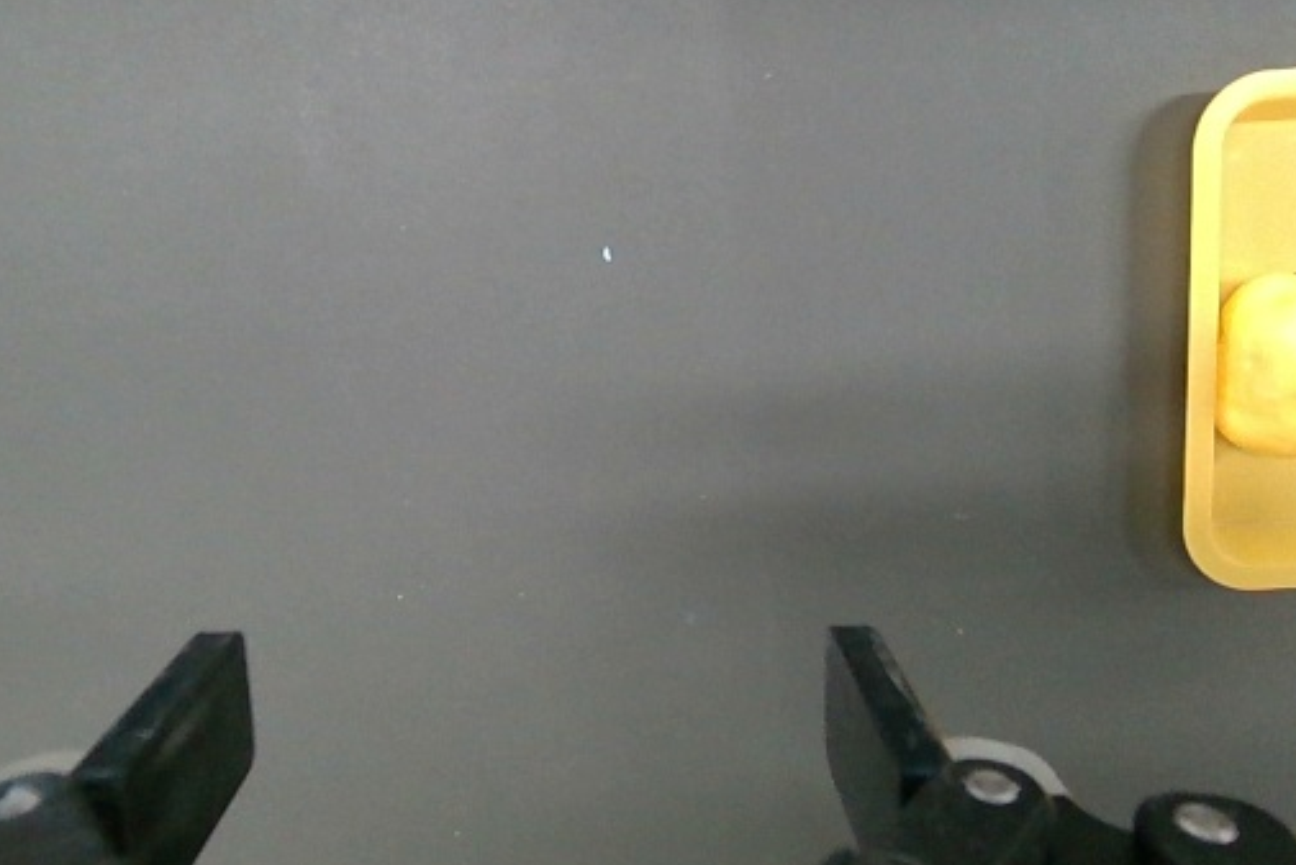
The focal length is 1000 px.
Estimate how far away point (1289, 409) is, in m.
0.478
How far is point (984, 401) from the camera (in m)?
0.527
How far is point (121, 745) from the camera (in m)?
0.117
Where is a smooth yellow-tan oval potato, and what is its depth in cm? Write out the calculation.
Location: (1289, 340)
Edge pixels: (1290, 275), (1290, 455)
Size in pixels = 455 - 275 = 180 px
Physical size ≈ 8.9 cm
Depth = focal length * physical size / size in pixels = 1000 * 8.9 / 180 = 49.4 cm
